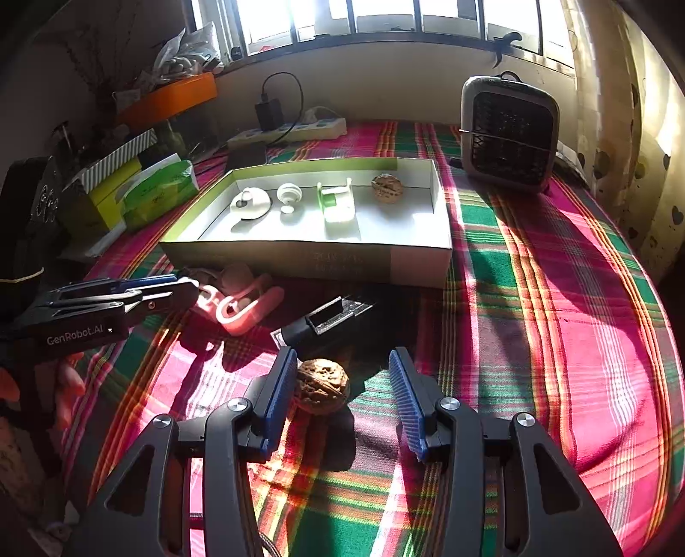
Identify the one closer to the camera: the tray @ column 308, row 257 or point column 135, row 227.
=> The tray @ column 308, row 257, by the look of it.
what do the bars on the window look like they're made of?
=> they look like they're made of metal.
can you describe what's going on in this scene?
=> a gripper is reaching over a sunlit table with a colourful plaid cloth, with a walnut between its jaws. behind it there's a shallow open box holding a few small white things, a pale green item and another walnut. another gripper arm comes in from the left, and there's clutter, a power strip and a barred window at the back.
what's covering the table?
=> a bright plaid cloth, mostly pink and green with yellow and white stripes.
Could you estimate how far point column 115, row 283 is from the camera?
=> Roughly 14.8 centimetres.
